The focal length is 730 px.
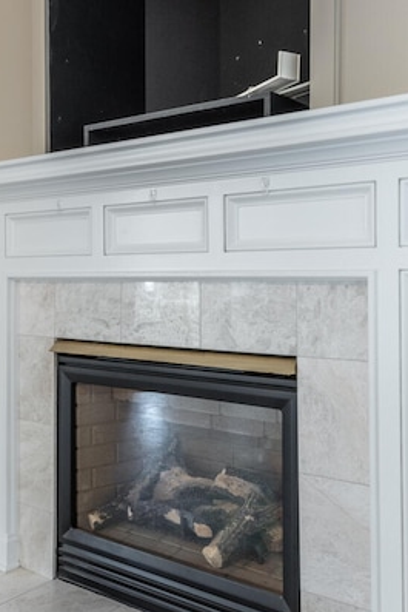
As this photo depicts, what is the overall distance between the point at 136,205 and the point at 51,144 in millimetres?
570

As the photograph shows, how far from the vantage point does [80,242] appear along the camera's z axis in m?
2.44

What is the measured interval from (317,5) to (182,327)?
0.99 m

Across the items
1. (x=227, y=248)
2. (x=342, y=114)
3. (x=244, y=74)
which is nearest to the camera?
(x=342, y=114)

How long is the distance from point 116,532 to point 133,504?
0.11 m

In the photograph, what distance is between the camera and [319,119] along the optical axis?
5.65ft

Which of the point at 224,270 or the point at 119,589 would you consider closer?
the point at 224,270

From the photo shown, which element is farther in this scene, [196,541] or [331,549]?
[196,541]

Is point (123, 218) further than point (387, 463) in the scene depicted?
Yes

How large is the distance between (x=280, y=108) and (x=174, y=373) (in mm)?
849

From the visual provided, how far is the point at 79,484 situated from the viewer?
2613 millimetres

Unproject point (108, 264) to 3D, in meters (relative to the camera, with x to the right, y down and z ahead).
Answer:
(-0.31, -0.14, 2.35)

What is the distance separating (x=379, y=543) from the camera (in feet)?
5.88

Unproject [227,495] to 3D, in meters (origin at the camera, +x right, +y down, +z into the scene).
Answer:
(0.07, 0.58, 2.28)

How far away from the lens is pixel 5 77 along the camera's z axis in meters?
2.79

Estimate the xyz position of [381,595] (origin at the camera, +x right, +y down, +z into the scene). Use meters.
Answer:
(0.42, 0.69, 1.79)

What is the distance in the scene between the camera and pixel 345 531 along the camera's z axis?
6.19 feet

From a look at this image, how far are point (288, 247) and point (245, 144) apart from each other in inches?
11.4

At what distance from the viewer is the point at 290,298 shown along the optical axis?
1974 millimetres

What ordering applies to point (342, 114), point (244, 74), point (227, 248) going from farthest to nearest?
point (244, 74) → point (227, 248) → point (342, 114)

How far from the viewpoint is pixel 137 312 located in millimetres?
2344

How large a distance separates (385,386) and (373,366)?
56 millimetres

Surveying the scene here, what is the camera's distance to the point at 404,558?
1.76m
